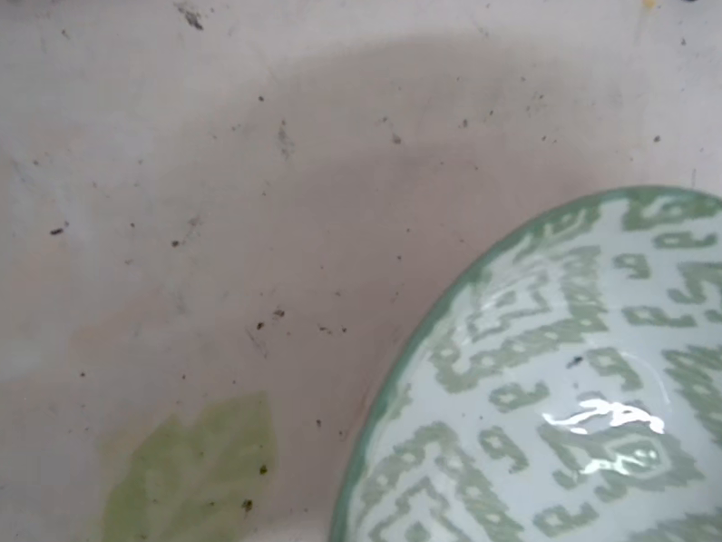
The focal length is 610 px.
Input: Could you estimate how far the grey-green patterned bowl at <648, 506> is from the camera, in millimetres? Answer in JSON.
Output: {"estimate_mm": 138}
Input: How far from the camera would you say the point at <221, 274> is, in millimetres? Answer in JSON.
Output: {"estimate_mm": 132}
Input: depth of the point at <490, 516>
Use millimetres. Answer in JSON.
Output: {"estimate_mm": 136}
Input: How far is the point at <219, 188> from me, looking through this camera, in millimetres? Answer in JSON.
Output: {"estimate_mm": 133}
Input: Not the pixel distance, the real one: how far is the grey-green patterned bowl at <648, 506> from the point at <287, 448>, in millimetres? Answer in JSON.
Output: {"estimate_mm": 85}
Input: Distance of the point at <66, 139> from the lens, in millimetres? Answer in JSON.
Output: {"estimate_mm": 124}
